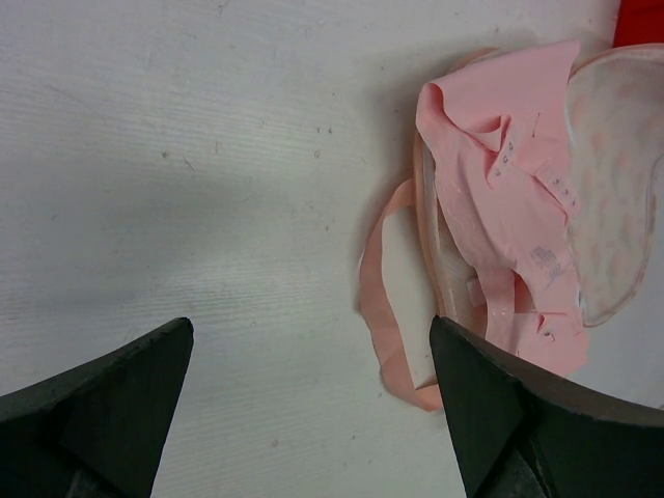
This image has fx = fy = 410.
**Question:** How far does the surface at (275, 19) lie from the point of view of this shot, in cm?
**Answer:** Estimated at 20.9 centimeters.

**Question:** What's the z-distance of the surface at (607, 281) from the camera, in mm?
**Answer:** The depth is 469 millimeters.

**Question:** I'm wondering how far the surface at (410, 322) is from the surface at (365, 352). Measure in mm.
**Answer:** Around 43 millimeters.

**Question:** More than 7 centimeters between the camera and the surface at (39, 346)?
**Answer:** yes

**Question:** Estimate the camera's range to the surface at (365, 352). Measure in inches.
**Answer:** I'd say 11.3 inches.

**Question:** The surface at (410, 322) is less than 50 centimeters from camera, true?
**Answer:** yes

